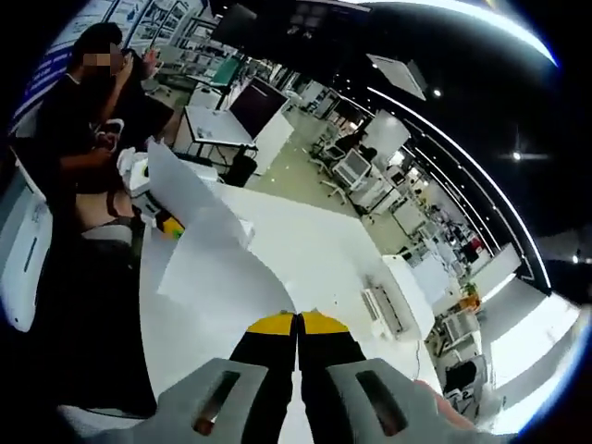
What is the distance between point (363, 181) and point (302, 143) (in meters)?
2.209

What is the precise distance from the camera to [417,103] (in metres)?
3.071

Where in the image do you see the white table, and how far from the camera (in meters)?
[323,259], 0.766 meters

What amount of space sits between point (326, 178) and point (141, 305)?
3869mm

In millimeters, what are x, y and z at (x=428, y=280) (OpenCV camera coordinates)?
(698, 296, 825)

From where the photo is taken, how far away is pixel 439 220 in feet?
14.797

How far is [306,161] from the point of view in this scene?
3.964 m

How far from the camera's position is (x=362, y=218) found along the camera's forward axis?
3.424 metres

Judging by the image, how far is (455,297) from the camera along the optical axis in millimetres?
2090

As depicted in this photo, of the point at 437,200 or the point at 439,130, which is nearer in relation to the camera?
the point at 439,130

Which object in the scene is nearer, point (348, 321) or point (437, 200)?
point (348, 321)

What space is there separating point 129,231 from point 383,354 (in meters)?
0.986

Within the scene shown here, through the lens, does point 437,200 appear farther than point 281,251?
Yes

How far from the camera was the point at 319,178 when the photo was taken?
370.8 centimetres

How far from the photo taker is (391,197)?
12.678 ft

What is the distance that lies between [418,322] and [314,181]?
307.7 centimetres

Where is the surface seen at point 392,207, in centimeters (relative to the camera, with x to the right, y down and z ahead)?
(286.1, -50.5, 528.6)

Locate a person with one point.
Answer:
[83,129]

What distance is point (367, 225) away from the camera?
11.032 ft
